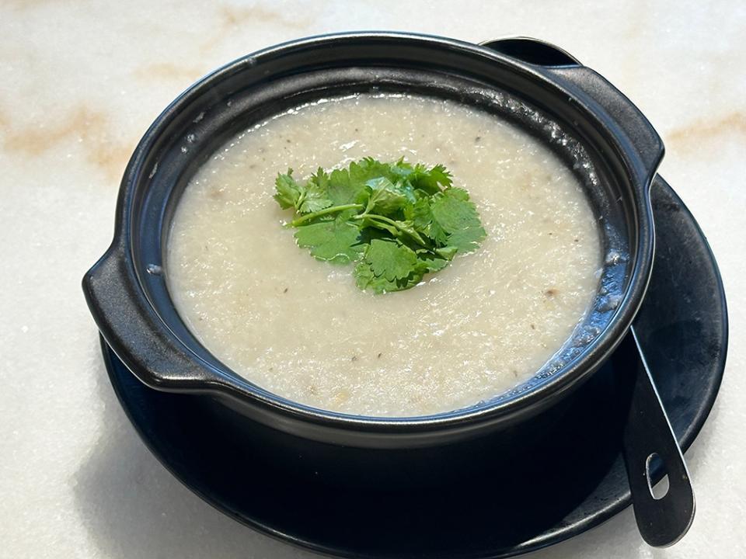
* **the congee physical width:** 14 centimetres
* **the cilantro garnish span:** 7 centimetres
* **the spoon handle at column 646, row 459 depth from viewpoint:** 42 centimetres
